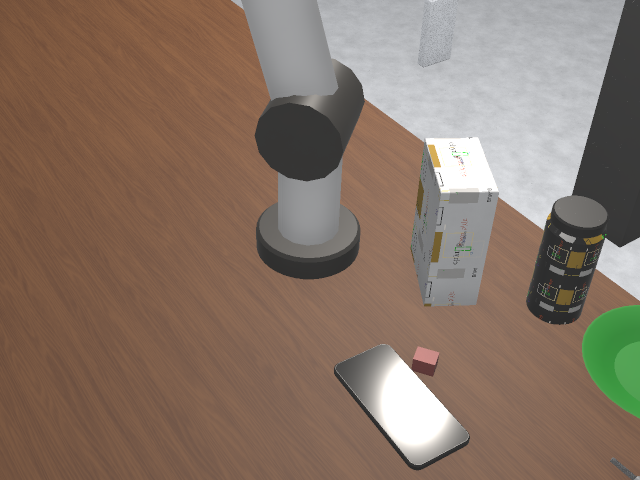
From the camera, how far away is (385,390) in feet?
2.972

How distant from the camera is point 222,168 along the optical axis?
1.219m

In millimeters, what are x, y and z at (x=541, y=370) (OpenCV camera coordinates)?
(244, 144, 945)

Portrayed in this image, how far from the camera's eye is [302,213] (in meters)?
1.012

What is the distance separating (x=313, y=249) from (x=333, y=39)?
231.4 cm

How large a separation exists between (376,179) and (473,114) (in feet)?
5.635

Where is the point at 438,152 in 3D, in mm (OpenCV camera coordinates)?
(134, -99, 965)

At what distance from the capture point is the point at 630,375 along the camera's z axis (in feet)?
3.078

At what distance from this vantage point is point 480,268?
38.66 inches

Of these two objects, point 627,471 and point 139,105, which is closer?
point 627,471

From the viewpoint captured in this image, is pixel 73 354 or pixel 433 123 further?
pixel 433 123

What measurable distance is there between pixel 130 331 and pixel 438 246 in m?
0.361

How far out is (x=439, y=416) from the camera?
0.882m

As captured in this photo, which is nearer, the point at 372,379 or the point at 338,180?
the point at 372,379

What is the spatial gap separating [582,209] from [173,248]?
1.630 ft

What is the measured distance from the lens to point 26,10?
158.4cm

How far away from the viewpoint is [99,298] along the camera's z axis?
1010 mm
